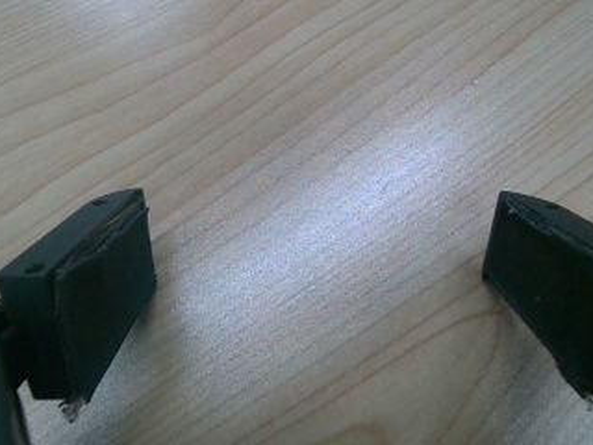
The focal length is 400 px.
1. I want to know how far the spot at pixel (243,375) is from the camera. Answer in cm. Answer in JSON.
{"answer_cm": 9.3}
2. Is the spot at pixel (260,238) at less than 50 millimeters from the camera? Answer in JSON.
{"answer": false}
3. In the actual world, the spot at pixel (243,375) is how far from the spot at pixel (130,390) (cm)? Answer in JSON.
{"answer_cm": 2.6}
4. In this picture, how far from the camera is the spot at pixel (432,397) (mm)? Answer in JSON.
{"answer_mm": 93}
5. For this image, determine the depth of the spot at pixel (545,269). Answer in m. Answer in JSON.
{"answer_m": 0.077}
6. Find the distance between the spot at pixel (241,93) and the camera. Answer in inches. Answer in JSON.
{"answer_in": 4.9}
